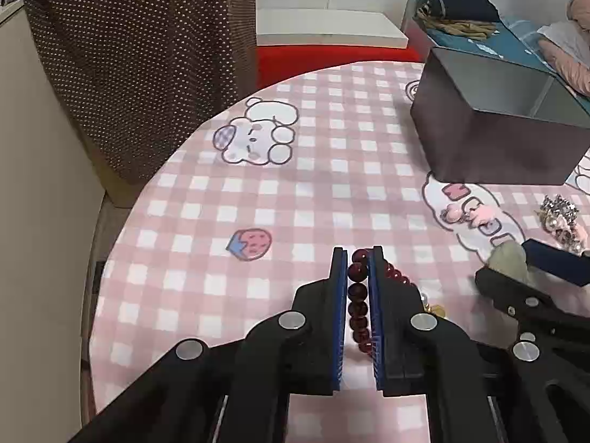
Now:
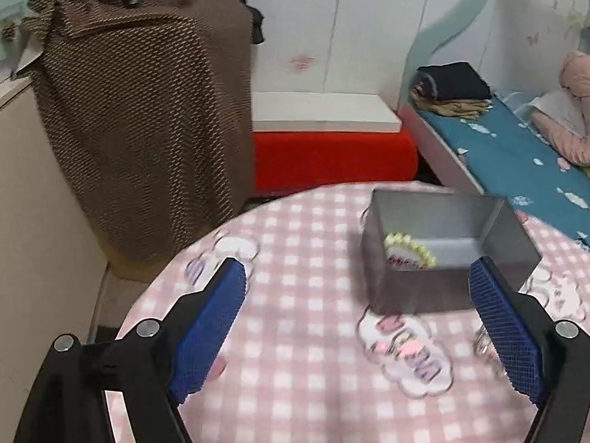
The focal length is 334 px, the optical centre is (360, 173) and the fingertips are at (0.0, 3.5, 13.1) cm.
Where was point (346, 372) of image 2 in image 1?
[419, 241]
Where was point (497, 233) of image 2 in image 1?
[547, 111]
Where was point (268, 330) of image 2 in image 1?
[321, 194]
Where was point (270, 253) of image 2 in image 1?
[312, 118]
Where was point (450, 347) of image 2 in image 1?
[519, 219]
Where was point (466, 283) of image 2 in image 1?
[529, 152]
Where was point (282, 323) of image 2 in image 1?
[337, 188]
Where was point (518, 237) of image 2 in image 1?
[573, 109]
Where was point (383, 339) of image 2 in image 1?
[453, 205]
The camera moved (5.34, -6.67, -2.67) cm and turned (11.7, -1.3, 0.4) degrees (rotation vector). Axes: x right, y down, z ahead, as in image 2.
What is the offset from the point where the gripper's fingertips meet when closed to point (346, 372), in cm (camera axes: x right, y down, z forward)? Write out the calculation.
In image 1: (419, 241)
Lens distortion: large, but it mostly cancels out here
Corrected for the turn = (419, 241) rotated by (-11.7, 1.3, -0.4) degrees = (432, 316)
Disparity in x = 432 - 346 = 86 px
Pixels from centre = 432 - 360 = 72 px
Depth = (focal length * move right - pixels from centre * move ahead) / disparity = (334 * 5.34 - 72 * (-2.67)) / 86 = (1783.56 - (-192.24)) / 86 = 1975.8 / 86 = 23.0 cm
Right of the camera ~ -1.1 cm
Down from the camera ~ 15.7 cm
Offset = (right, down, depth) - fingertips = (-1.1, 15.7, 23.0) - (0.0, 3.5, 13.1) = (-1.1, 12.2, 9.9) cm
Would closing now pinch that exact spot? no
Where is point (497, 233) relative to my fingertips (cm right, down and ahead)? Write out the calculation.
In image 1: (547, 111)
Lens distortion: too large to triangulate
Estimated depth ~ 33.5 cm
Right of the camera ~ 14.8 cm
Down from the camera ~ 6.4 cm
Offset = (right, down, depth) - fingertips = (14.8, 6.4, 33.5) - (0.0, 3.5, 13.1) = (14.8, 2.9, 20.4) cm
Would closing now pinch that exact spot? no
